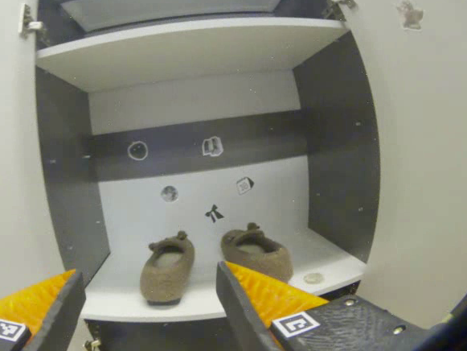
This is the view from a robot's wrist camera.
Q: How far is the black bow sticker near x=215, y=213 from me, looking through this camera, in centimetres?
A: 60.1cm.
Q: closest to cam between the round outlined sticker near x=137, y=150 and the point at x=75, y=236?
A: The point at x=75, y=236 is closer to the camera.
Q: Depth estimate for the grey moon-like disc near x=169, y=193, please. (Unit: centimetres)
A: Approximately 57.3cm.
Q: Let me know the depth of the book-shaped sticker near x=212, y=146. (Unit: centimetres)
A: The depth is 57.7cm.
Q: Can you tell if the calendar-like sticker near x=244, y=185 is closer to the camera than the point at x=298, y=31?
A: No.
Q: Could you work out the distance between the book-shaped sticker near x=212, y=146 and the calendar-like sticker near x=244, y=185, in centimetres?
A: 12.7cm
